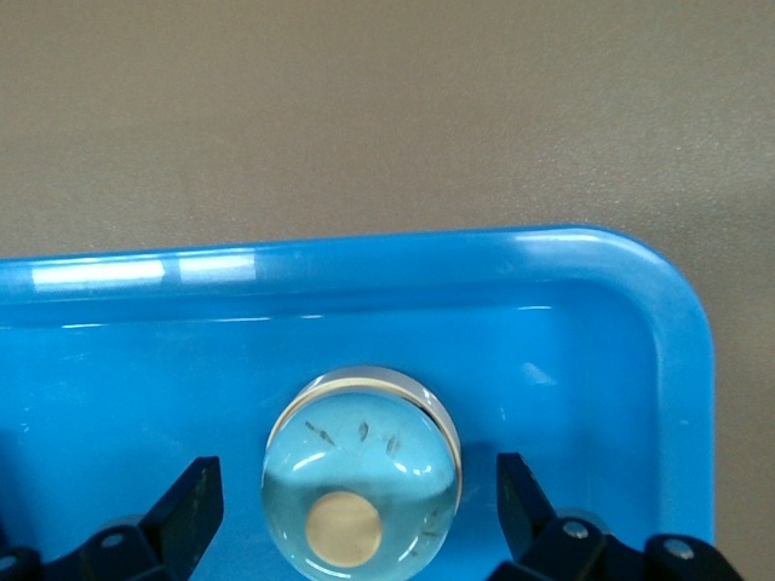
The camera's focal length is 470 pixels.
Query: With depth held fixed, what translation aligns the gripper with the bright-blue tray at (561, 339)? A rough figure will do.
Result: Right 7 centimetres / up 5 centimetres.
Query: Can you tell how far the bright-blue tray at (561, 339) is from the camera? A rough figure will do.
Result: 15 centimetres.
